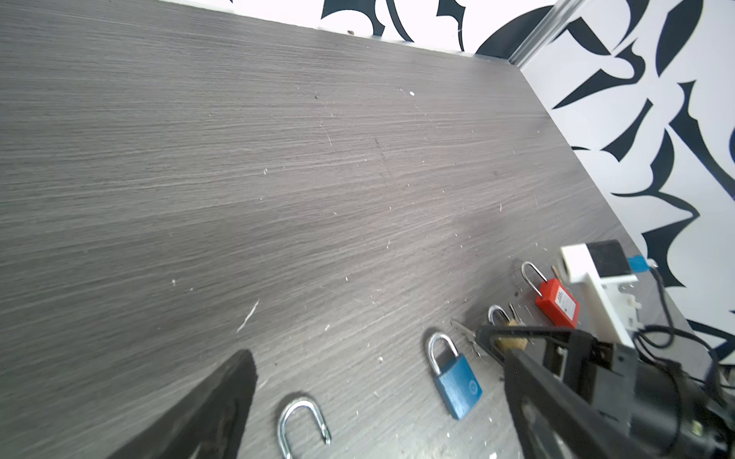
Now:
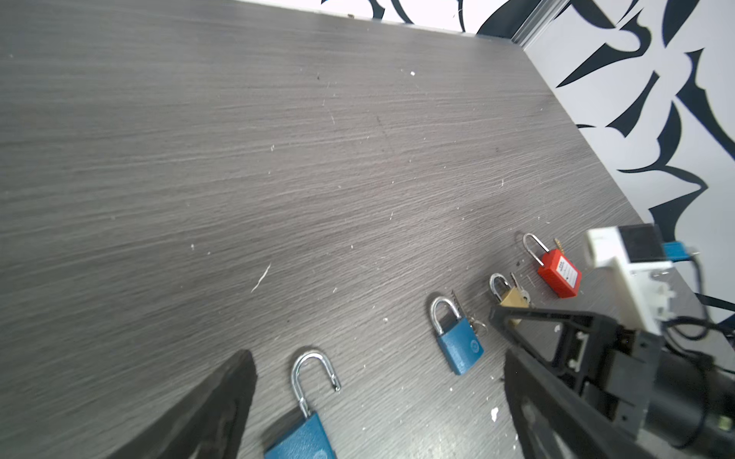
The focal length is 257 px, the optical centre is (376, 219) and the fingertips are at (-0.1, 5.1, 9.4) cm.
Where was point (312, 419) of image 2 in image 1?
out of view
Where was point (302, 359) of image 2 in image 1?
[290, 408]
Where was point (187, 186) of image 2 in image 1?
[170, 214]
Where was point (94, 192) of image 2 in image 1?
[66, 221]
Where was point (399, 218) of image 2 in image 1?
[396, 247]
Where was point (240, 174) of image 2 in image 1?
[230, 200]
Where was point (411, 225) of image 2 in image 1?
[408, 254]
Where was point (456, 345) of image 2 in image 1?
[454, 386]
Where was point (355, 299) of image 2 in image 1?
[348, 337]
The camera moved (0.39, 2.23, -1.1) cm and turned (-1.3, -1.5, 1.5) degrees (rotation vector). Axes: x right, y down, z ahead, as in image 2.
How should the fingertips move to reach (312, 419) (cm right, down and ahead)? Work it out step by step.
Match in image 1: out of view, so can't triangulate
Depth by eye ≈ 17.8 cm
Right of the camera ≈ -4.5 cm
Down from the camera ≈ 13.0 cm
From the fingertips = (right, down, depth) - fingertips = (-4.5, 13.0, 17.8) - (-0.1, 5.1, 9.4) = (-4.4, 7.9, 8.4) cm
Is that point where the fingertips would close? no
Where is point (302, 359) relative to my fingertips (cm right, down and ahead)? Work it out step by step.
Match in image 1: (290, 408)
Lens distortion: small
With the camera's turn undone = (290, 408) rotated by (1.3, 1.5, -1.5) degrees = (304, 400)
Shift in y = 400 - 359 = 41 px
Pixels from centre = 400 - 219 = 181 px
Depth = (focal length * move down - pixels from centre * move ahead) / shift = (257 * 2.23 - 181 * (-1.1)) / 41 = (573.11 - (-199.1)) / 41 = 772.21 / 41 = 18.8 cm
Right of the camera ≈ -5.4 cm
Down from the camera ≈ 9.6 cm
From the fingertips = (right, down, depth) - fingertips = (-5.4, 9.6, 18.8) - (-0.1, 5.1, 9.4) = (-5.3, 4.5, 9.4) cm
Is that point where the fingertips would close? no
